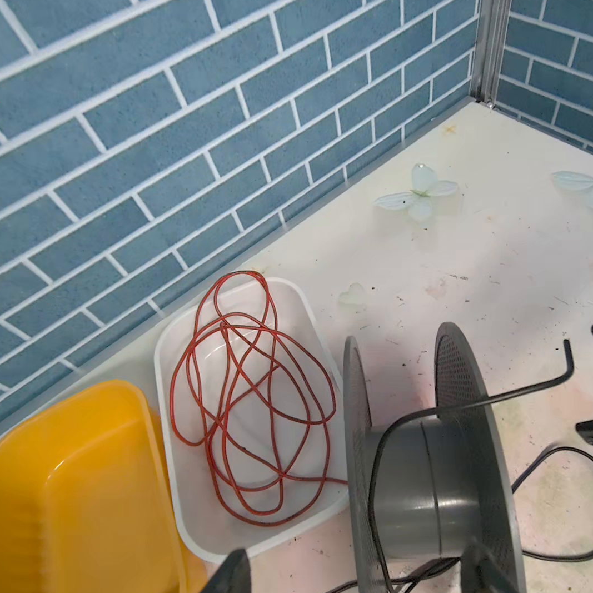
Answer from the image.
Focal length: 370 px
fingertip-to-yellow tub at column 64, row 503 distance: 42.5 centimetres.
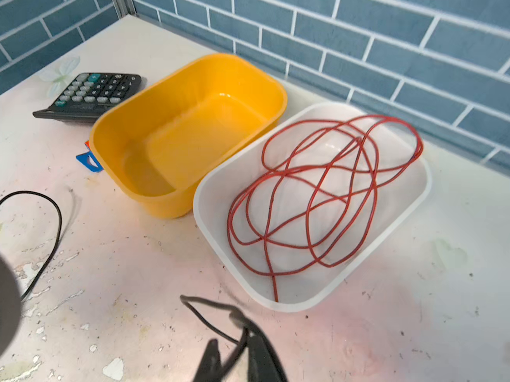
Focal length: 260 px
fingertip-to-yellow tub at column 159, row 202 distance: 20.5 centimetres.
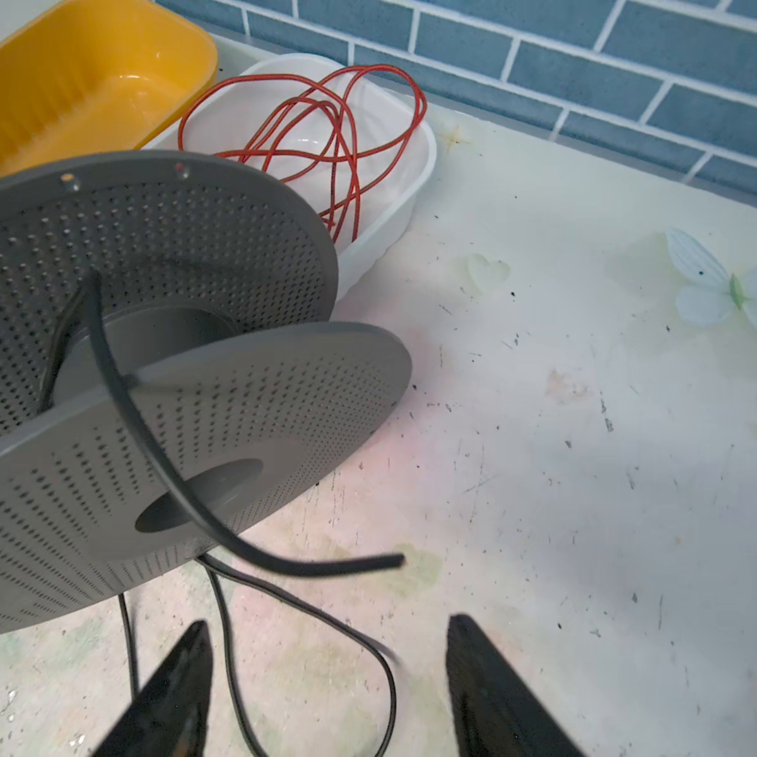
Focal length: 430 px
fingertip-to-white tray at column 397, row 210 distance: 24.8 centimetres.
